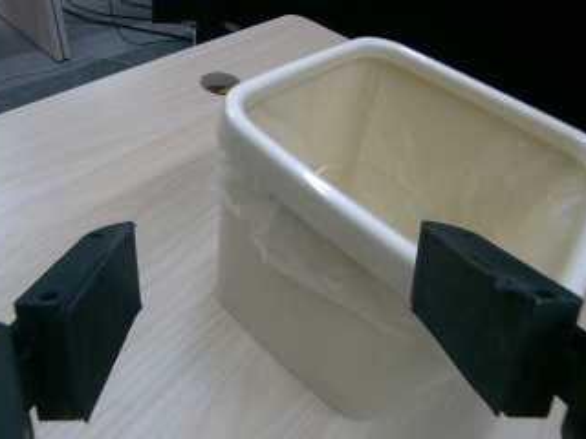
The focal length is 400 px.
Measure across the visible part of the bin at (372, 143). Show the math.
True size: about 21.0 cm
Edges: (309, 388), (466, 75)
Size in the image = sqrt((466 - 309)^2 + (388 - 75)^2) = 350 px
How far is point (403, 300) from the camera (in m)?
0.148
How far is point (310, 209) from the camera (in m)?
0.152
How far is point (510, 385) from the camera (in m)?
0.068
